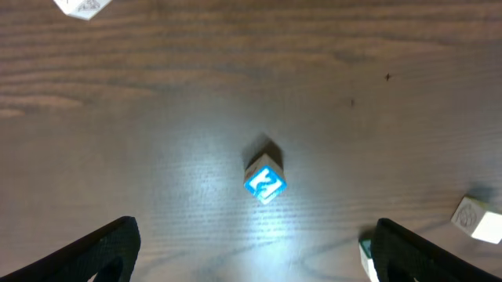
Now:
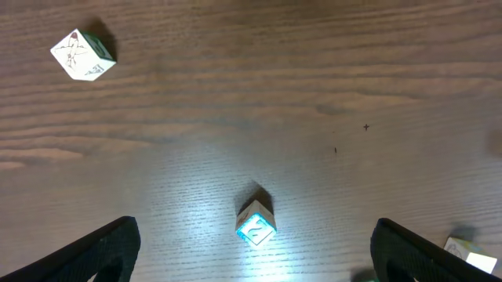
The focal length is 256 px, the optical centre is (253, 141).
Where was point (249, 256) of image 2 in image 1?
[257, 211]
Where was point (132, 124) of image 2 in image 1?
[133, 70]
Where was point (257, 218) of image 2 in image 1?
[266, 172]
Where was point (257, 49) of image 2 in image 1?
out of view
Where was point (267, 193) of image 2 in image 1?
[276, 146]
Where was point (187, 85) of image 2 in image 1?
[192, 26]
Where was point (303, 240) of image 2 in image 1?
[313, 197]
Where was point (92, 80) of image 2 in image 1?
[88, 18]
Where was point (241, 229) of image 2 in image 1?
[249, 183]
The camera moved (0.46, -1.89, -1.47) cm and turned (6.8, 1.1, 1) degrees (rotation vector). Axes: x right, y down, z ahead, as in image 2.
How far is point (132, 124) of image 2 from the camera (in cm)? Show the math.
In image 1: (133, 70)
Lens distortion: small
With the camera's turn undone = (133, 70) rotated by (-6.8, -1.1, -1) degrees = (129, 103)
Shift in y = 103 - 124 = -21 px
Pixels from centre = 103 - 141 = -38 px
Depth = (focal length * move down - pixels from centre * move ahead) / shift = (256 * (-1.89) - (-38) * (-1.47)) / (-21) = (-483.84 - 55.86) / (-21) = -539.7 / (-21) = 25.7 cm
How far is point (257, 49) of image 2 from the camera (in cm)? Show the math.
In image 1: out of view, so can't triangulate
Depth: about 24.2 cm
